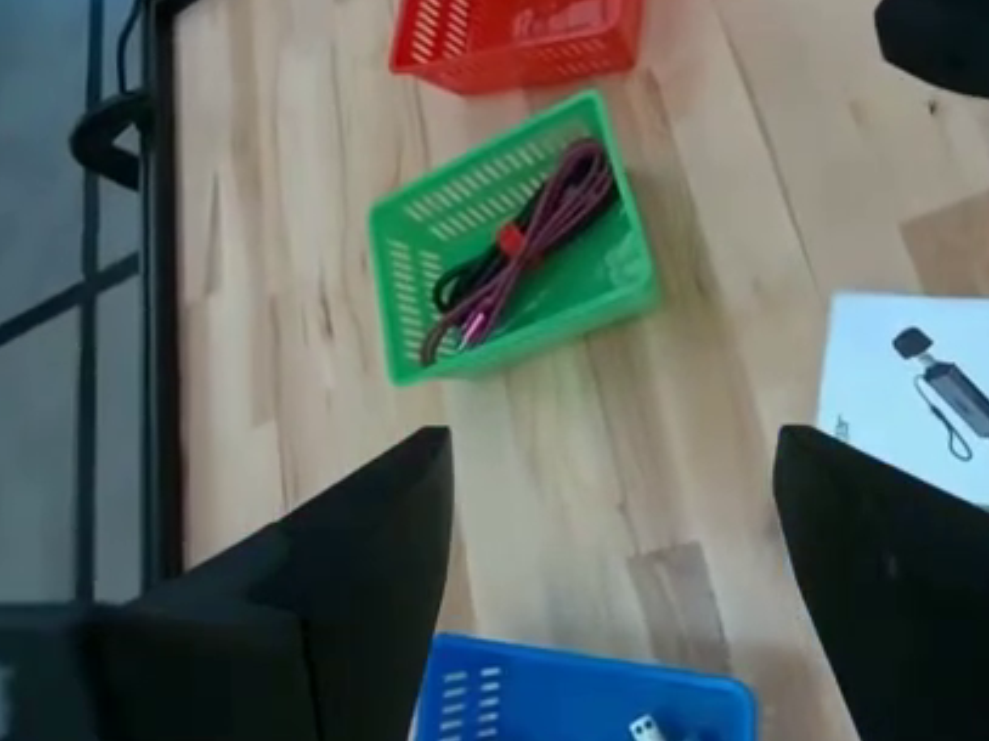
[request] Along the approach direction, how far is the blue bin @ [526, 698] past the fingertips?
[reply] 201 millimeters
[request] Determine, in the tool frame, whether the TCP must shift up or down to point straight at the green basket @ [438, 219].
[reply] down
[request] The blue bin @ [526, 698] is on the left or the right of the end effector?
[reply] left
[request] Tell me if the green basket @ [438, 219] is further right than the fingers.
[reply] nope
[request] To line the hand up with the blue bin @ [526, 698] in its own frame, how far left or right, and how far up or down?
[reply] left by 23 millimeters, then down by 245 millimeters
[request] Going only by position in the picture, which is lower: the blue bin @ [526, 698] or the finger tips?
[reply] the blue bin @ [526, 698]
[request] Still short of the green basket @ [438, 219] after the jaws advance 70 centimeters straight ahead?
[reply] nope
